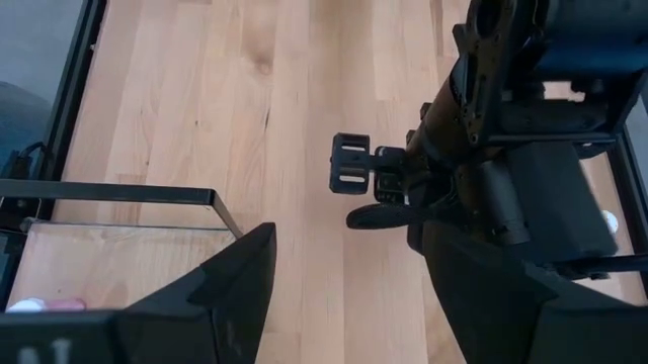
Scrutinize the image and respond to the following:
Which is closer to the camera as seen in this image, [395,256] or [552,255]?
[552,255]

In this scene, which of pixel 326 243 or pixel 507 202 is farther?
pixel 326 243

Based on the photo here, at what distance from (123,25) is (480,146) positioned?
494 millimetres

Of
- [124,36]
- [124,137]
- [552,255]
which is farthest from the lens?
[124,36]

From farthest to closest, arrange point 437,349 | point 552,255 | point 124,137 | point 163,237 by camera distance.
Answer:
point 124,137 > point 437,349 > point 163,237 > point 552,255

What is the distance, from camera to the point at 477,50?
0.498 ft

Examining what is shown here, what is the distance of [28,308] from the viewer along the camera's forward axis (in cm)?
24.5

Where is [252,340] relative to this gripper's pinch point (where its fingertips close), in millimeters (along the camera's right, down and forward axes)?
(-28, 20, -29)

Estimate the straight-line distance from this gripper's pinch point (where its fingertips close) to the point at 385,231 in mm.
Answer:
299

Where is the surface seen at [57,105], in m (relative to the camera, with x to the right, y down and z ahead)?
(-0.326, -0.092, 0.398)

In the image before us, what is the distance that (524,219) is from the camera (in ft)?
0.502

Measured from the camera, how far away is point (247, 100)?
1.414ft

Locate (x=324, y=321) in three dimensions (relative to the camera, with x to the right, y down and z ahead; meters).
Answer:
(0.000, 0.155, 0.363)

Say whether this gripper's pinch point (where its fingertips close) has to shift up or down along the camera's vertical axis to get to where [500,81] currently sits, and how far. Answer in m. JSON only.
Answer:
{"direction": "up", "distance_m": 0.063}

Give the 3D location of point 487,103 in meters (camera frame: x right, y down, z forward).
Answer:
(0.075, -0.036, 0.151)

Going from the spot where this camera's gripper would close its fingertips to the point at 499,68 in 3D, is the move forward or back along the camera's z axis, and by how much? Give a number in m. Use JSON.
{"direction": "forward", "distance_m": 0.032}

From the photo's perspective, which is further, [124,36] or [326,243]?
[124,36]

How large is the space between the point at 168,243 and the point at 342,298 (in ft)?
0.641

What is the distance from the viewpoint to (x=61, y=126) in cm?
39.2

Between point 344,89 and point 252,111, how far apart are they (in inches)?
5.02

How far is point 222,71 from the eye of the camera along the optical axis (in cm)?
44.0

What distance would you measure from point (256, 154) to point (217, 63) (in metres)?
0.143

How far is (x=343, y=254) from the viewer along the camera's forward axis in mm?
386

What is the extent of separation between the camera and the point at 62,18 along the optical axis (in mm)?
449

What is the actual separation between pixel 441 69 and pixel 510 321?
46.6cm

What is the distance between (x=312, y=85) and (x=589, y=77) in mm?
337

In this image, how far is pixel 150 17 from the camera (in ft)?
1.490
